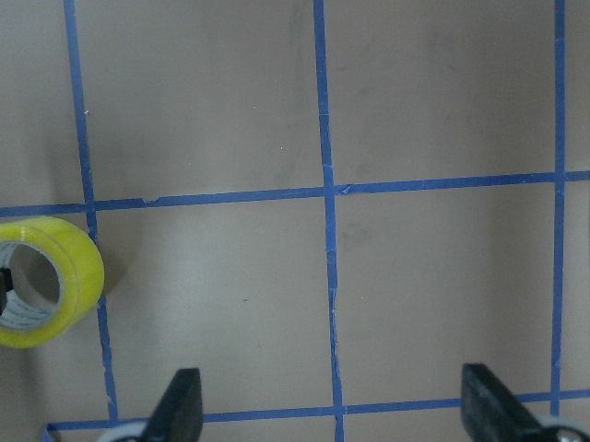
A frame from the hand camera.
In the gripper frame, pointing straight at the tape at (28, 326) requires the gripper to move down.
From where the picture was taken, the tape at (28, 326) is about 37.2 cm away.
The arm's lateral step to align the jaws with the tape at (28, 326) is 24.9 cm to the left.
